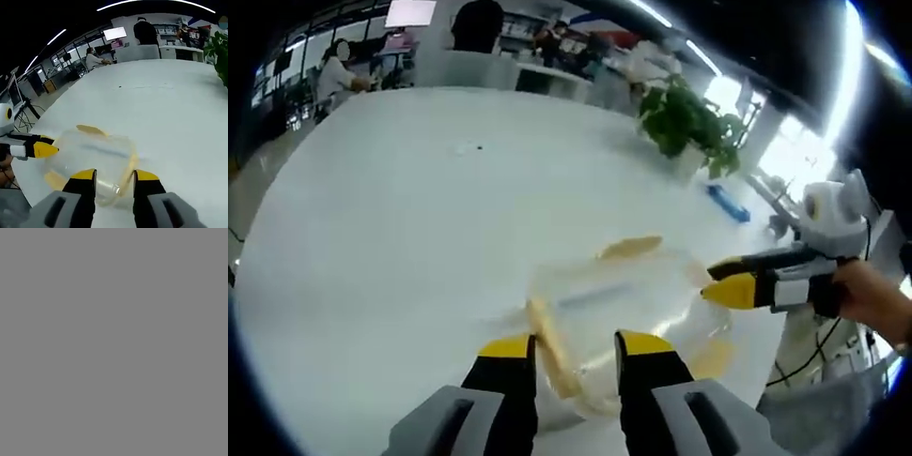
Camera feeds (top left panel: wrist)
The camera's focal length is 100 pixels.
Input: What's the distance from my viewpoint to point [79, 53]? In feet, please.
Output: 13.2ft
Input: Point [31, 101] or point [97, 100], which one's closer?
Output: point [97, 100]
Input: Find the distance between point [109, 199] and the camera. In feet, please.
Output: 0.4ft
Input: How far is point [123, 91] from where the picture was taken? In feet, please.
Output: 1.4ft
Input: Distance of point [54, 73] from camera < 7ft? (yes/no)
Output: no
